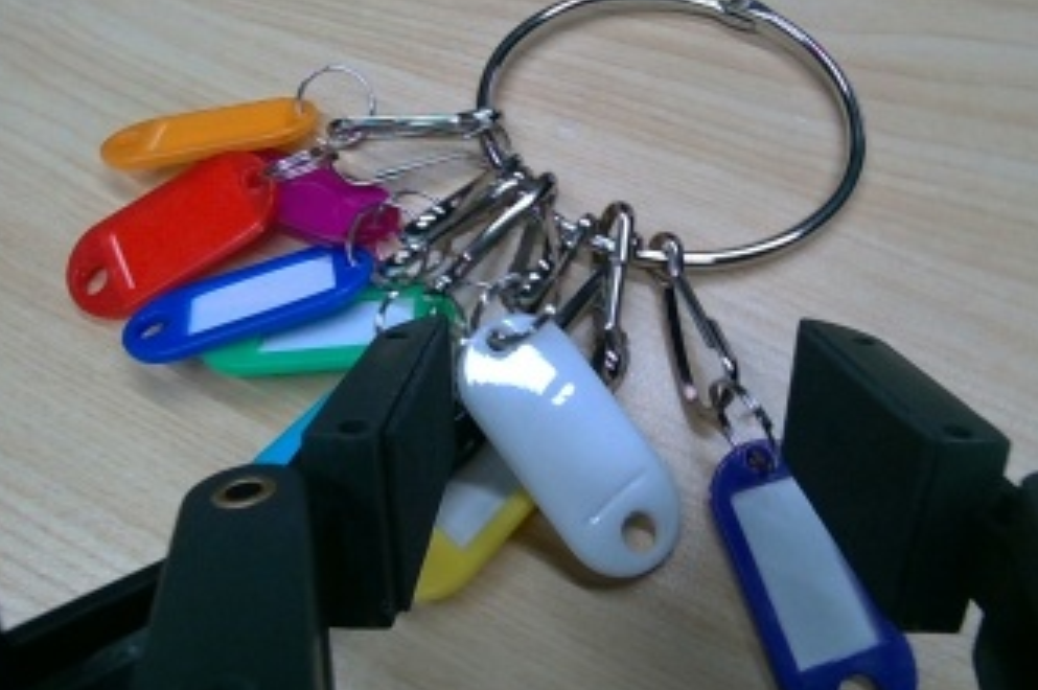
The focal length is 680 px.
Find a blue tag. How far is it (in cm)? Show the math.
Position in the image: (243, 305)
Edge pixels: (123, 341), (372, 265)
Size in pixels = √((372 − 123)² + (341 − 265)²) = 260 px
Real size ≈ 4.7 cm
Distance = focal length × real size / size in pixels = 680 × 4.7 / 260 = 12.3 cm
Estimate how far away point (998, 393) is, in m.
0.13
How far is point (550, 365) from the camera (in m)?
0.11
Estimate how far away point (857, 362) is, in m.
0.08
